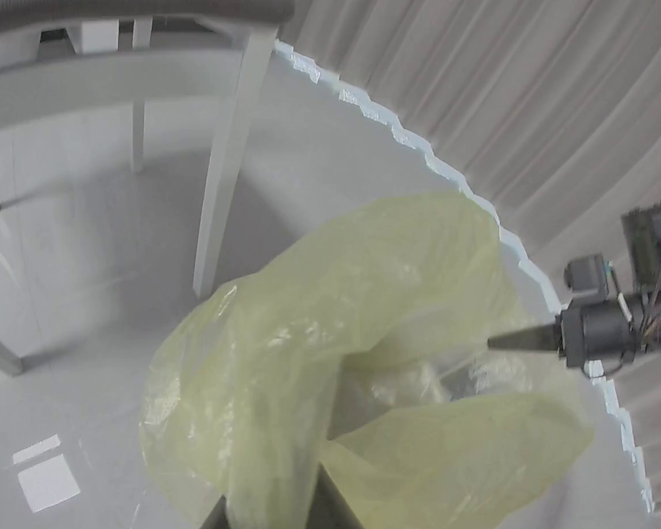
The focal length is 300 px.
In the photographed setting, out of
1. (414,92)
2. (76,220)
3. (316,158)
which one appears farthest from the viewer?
(414,92)

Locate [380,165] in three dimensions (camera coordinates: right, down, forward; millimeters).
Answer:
(190, -363, 1087)

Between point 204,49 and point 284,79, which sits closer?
point 204,49

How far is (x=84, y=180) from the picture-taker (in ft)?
1.659

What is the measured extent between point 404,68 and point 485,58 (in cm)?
37.9

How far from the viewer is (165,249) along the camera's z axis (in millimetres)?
499

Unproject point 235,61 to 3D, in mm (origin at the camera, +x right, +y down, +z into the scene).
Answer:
(-68, -164, 205)

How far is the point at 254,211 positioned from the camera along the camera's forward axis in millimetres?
658

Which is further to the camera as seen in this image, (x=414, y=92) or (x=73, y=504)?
(x=414, y=92)

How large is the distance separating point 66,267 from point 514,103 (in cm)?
152.7

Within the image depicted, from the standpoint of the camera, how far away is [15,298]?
313 mm

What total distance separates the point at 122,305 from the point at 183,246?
0.164 meters

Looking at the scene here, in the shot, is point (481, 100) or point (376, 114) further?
point (376, 114)

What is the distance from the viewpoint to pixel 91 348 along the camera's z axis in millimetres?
341

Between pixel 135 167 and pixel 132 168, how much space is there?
1.1 cm

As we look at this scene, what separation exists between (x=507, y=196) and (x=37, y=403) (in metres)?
1.571

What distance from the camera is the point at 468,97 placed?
115.1 cm

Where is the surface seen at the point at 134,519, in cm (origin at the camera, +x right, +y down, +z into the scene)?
(-23.6, 32.6, 24.1)

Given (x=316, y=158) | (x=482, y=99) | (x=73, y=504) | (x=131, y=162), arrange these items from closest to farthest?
(x=73, y=504)
(x=131, y=162)
(x=316, y=158)
(x=482, y=99)

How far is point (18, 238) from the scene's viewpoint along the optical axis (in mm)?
366

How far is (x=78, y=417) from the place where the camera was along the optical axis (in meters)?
0.279

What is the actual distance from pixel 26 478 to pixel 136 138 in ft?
2.110

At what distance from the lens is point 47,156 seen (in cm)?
49.4
